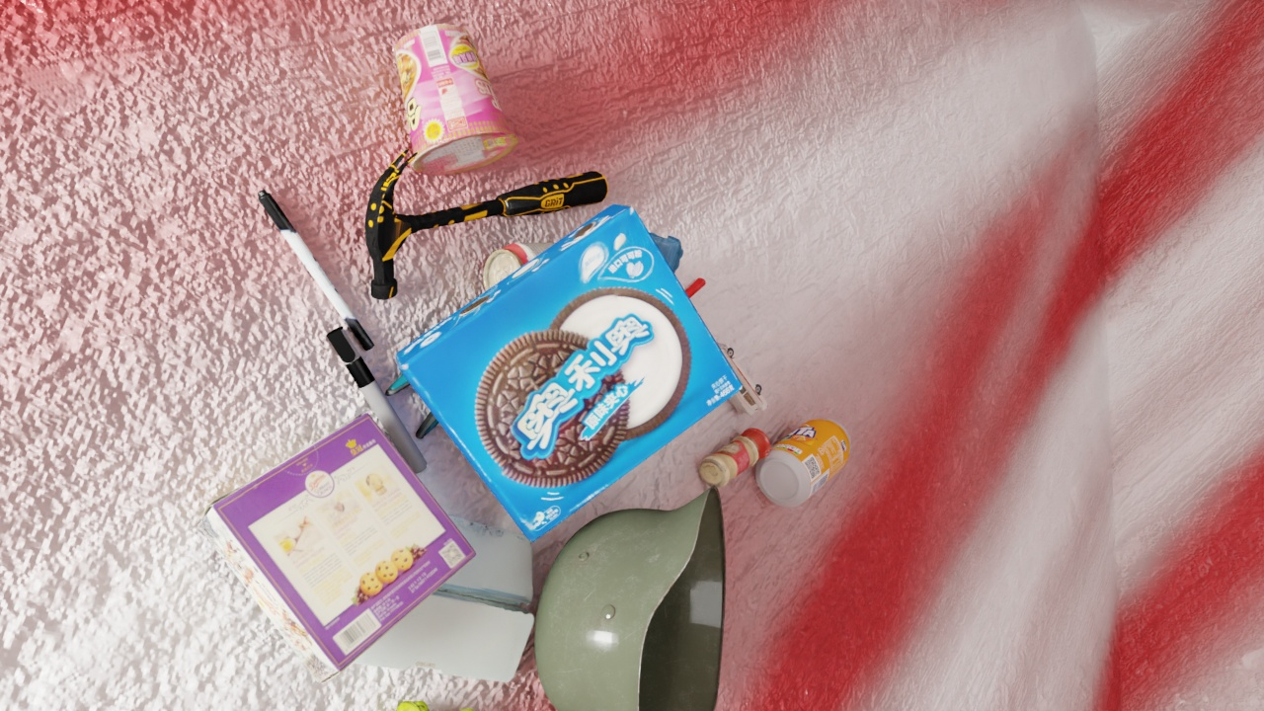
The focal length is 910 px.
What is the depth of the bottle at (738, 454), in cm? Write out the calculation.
Edges: (701, 480), (766, 436)
True span ≈ 9.6 cm
Span in pixels = √((766 − 701)² + (480 − 436)²) = 78 px
Depth = focal length × true span / span in pixels = 910 × 9.6 / 78 = 112.0 cm
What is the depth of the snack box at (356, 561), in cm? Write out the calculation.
Edges: (275, 466), (398, 622)
True span ≈ 14.9 cm
Span in pixels = √((398 − 275)² + (622 − 466)²) = 199 px
Depth = focal length × true span / span in pixels = 910 × 14.9 / 199 = 68.1 cm
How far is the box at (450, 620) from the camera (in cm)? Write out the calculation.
Edges: (356, 659), (521, 658)
True span ≈ 13.9 cm
Span in pixels = √((521 − 356)² + (659 − 658)²) = 165 px
Depth = focal length × true span / span in pixels = 910 × 13.9 / 165 = 76.7 cm
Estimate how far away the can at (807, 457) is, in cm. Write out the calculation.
Edges: (764, 496), (842, 427)
True span ≈ 13.6 cm
Span in pixels = √((842 − 764)² + (496 − 427)²) = 104 px
Depth = focal length × true span / span in pixels = 910 × 13.6 / 104 = 119.0 cm
